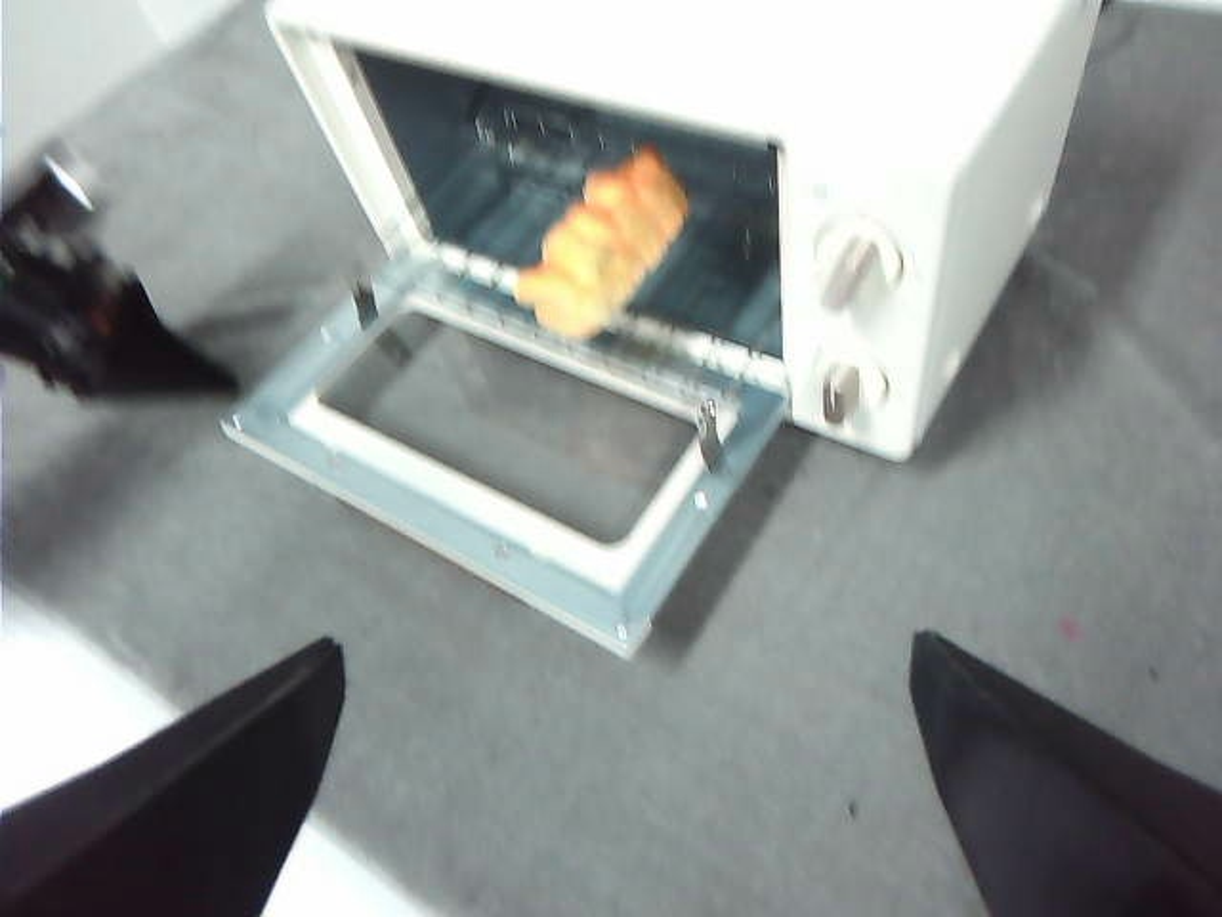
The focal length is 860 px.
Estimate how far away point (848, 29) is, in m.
0.352
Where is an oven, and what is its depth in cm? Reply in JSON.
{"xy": [917, 115], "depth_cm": 31.5}
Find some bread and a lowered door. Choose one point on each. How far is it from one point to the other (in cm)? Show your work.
Bread: at (602, 237), depth ≈ 42.6 cm
Lowered door: at (480, 537), depth ≈ 44.9 cm
Offset in the image plane ≈ 16.4 cm
Depth offset = 44.9 − 42.6 = 2.3 cm
Distance = √(offset in the image plane² + depth offset²) = √(16.4² + 2.3²) = 16.6 cm
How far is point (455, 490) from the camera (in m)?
0.472
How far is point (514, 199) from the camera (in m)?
0.611
